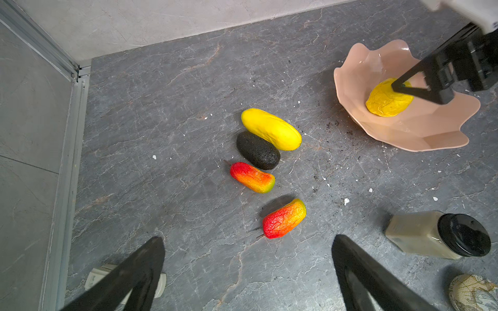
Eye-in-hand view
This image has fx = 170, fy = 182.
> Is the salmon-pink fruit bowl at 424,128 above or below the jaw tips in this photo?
above
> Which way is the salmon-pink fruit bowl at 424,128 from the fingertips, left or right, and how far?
right: 35.9 centimeters
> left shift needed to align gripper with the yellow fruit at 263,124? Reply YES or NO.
NO
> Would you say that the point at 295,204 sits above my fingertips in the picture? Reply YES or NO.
YES
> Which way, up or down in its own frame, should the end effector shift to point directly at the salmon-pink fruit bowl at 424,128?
down
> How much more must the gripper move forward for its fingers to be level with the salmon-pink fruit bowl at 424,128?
26.6 centimeters
